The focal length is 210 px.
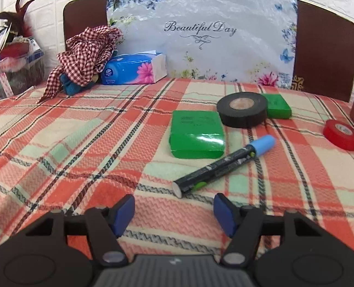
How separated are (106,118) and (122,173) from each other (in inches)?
5.08

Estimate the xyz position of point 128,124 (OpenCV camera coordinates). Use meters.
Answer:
(-0.066, -0.027, 0.273)

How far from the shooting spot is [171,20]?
0.425m

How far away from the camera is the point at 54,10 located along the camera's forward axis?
45.6cm

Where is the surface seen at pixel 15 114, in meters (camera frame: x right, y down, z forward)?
(-0.335, -0.064, 0.326)

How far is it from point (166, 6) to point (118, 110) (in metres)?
0.300

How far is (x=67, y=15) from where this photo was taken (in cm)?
45.2

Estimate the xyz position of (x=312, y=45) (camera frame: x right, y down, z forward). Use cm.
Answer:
(33.5, -24.5, 38.3)

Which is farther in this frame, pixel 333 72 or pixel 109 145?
pixel 333 72

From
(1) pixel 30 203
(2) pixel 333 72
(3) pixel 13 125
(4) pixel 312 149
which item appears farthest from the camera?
(2) pixel 333 72

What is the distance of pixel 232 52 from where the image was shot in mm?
441

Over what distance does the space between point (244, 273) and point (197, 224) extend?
0.094 meters

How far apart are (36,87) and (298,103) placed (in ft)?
2.196

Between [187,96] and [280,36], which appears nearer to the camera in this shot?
[187,96]

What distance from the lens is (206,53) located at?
45.6 cm

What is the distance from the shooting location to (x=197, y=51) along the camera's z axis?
456 millimetres

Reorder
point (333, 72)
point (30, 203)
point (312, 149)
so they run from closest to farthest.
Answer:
point (30, 203)
point (312, 149)
point (333, 72)

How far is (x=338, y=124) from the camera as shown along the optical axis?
264 mm

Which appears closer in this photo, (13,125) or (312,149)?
(312,149)

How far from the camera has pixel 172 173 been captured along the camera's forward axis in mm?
191

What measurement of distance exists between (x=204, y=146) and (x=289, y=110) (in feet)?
0.593

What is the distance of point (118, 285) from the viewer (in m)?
0.045

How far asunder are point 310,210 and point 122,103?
0.311 metres
